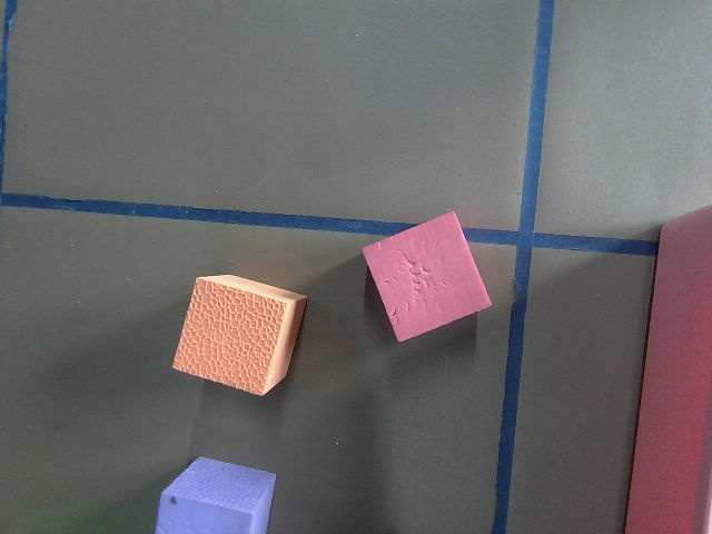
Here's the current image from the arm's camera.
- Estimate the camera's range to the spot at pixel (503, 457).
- 36 cm.
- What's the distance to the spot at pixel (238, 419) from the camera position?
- 38 cm.
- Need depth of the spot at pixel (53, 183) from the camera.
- 39 cm.
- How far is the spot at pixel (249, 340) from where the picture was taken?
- 32 cm.
